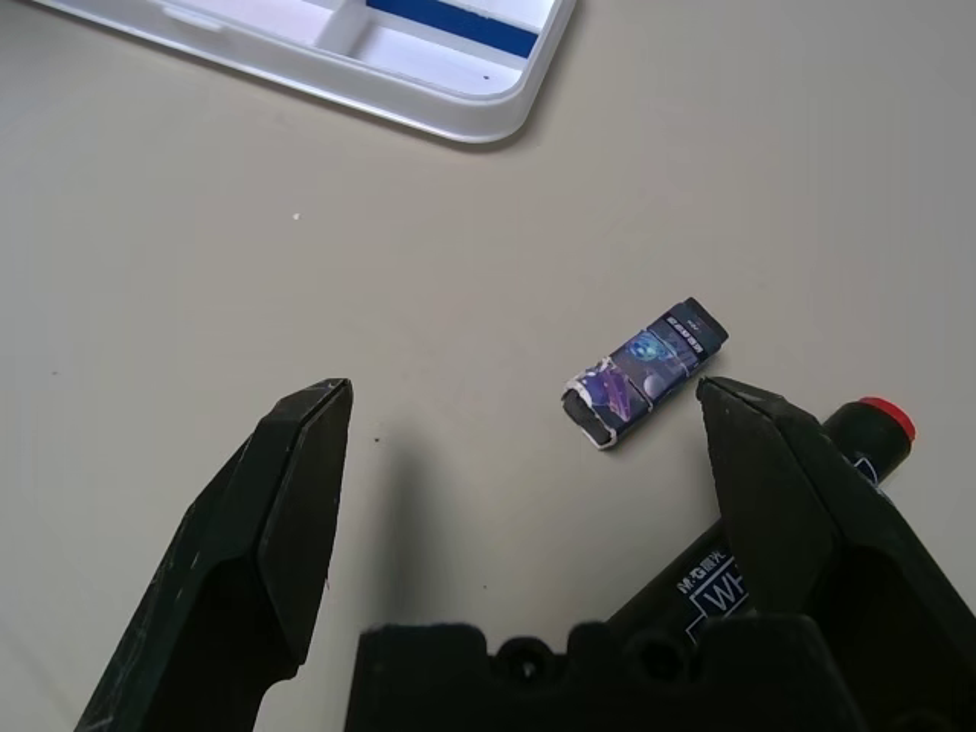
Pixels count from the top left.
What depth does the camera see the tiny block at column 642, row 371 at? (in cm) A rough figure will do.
That's 15 cm.
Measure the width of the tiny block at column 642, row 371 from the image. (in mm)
16 mm
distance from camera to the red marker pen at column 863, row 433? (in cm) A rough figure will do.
It's 14 cm away.
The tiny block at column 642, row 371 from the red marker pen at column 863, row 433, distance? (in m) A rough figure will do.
Around 0.05 m, point to point.
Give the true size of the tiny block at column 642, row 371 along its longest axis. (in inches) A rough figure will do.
I make the tiny block at column 642, row 371 about 2 in.
